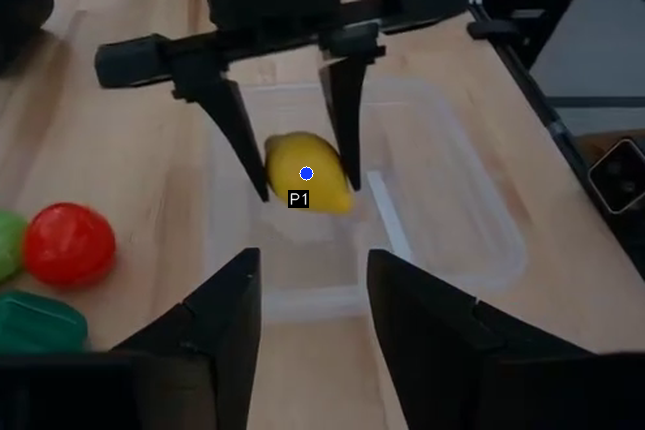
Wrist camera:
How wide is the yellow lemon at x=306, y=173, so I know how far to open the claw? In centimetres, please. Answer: approximately 4.4 centimeters
